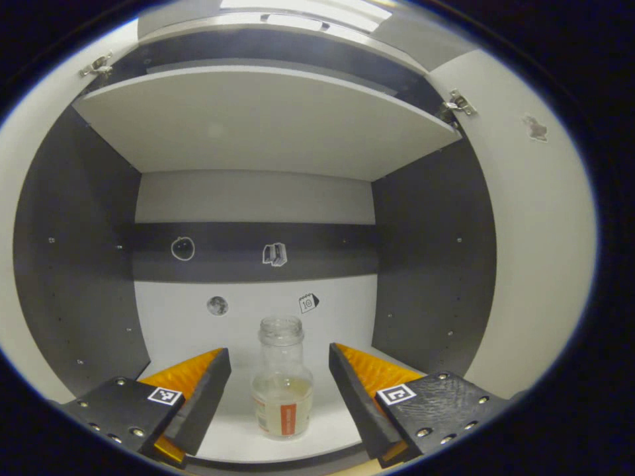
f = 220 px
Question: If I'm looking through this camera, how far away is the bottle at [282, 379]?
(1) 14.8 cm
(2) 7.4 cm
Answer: (1) 14.8 cm

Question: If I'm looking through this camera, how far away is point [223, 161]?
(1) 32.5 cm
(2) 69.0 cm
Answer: (1) 32.5 cm

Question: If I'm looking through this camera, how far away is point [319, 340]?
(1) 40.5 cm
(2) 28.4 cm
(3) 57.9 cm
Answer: (1) 40.5 cm

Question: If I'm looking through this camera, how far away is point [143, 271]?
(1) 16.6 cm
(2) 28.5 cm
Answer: (2) 28.5 cm

